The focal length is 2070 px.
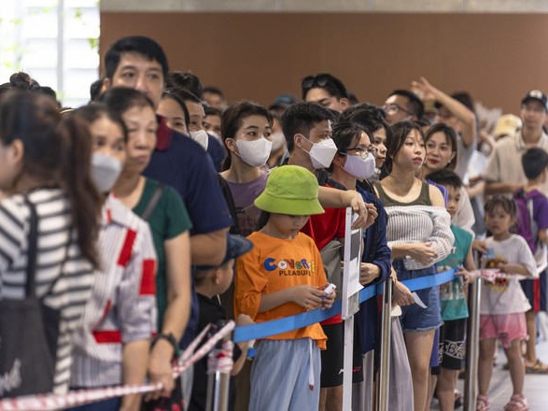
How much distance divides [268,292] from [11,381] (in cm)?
360

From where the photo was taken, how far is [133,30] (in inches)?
895

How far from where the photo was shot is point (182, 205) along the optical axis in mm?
6048

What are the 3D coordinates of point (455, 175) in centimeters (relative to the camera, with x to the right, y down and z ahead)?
(114, -19, 1305)

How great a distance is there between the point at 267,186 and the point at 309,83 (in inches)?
198

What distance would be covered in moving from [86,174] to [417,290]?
19.8 ft

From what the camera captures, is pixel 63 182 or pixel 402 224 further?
pixel 402 224

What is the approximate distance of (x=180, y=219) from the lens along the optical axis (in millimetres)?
6007

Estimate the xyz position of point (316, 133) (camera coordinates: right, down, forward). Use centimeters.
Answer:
(21, -36, 1022)

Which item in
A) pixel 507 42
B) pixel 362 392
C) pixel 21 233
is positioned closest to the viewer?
pixel 21 233

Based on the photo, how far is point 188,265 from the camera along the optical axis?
19.9ft

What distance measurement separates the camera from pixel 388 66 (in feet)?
73.6

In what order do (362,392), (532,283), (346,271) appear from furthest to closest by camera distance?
(532,283), (362,392), (346,271)

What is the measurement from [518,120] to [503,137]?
4.93ft

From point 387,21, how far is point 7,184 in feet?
56.9

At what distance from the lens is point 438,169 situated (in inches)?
528

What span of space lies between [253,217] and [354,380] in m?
1.17

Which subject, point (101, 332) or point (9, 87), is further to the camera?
point (9, 87)

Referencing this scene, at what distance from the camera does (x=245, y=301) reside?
867 cm

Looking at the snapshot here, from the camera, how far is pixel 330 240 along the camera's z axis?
9.92 metres

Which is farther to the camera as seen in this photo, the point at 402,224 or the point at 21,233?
the point at 402,224

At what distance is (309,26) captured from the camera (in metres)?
22.7

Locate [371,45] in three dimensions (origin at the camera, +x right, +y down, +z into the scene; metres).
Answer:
(1.05, -1.74, 22.49)
